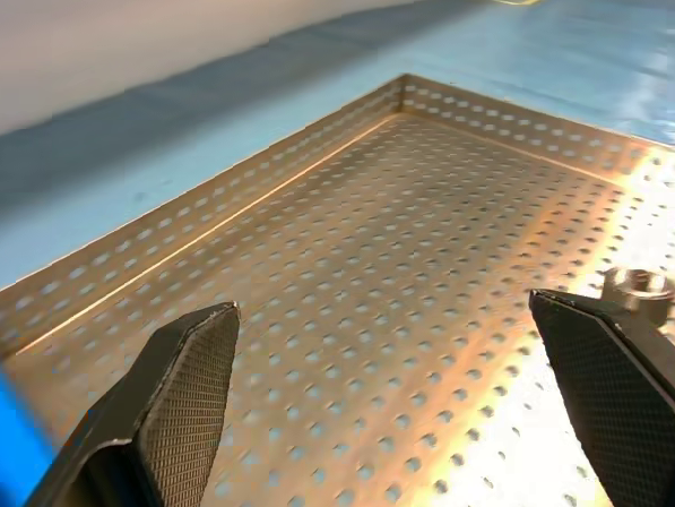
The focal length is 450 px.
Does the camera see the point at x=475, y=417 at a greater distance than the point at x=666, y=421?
Yes.
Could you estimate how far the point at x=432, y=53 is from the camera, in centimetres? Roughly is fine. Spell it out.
Fifty-nine centimetres.
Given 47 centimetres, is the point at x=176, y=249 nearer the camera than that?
Yes.
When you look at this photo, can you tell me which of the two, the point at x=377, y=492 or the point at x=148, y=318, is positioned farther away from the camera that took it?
The point at x=148, y=318.
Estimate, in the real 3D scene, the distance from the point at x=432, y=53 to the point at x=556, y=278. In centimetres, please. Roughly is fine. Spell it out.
Forty centimetres.
